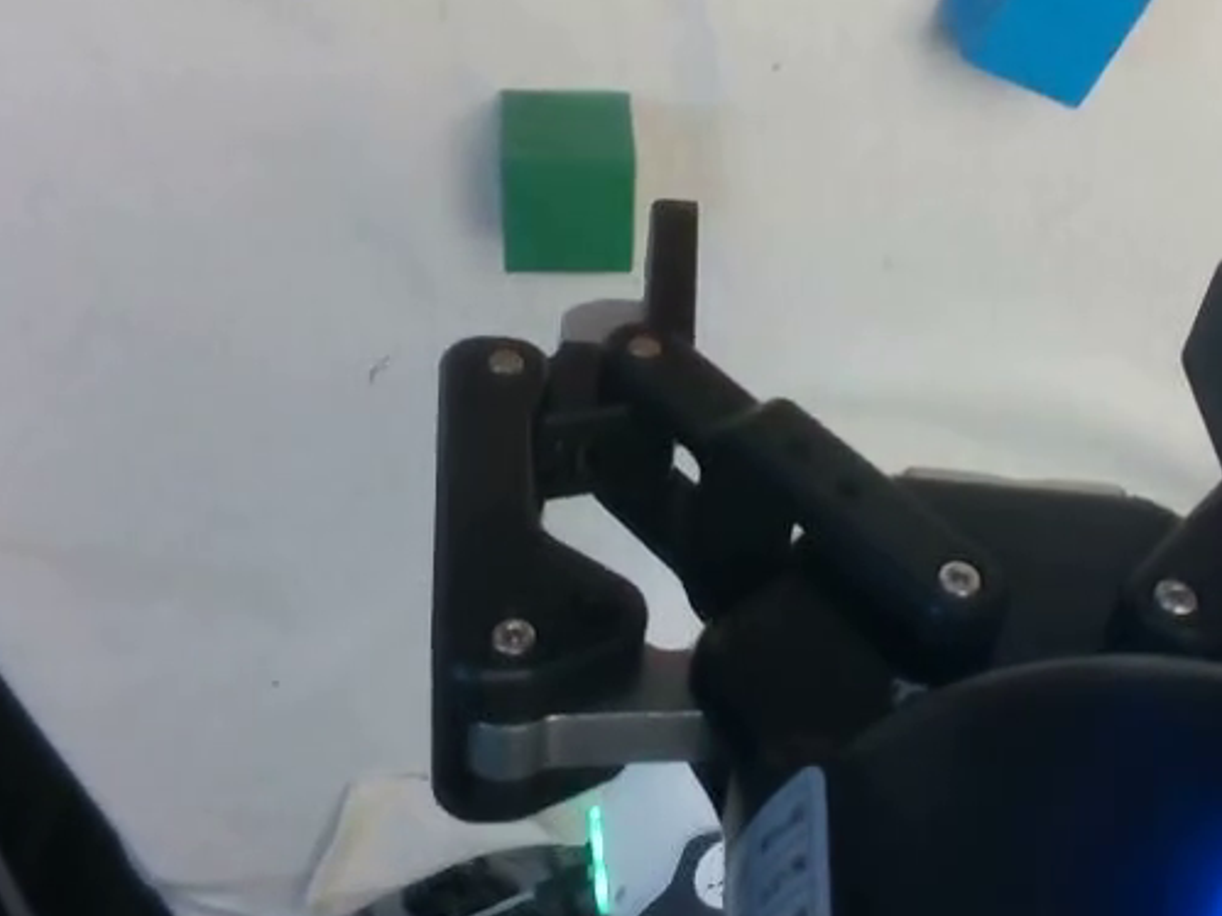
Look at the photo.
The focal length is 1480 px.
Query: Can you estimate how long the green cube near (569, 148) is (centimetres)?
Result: 6.8
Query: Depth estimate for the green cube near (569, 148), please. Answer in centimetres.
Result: 54.0
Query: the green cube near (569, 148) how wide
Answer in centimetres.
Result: 4.7
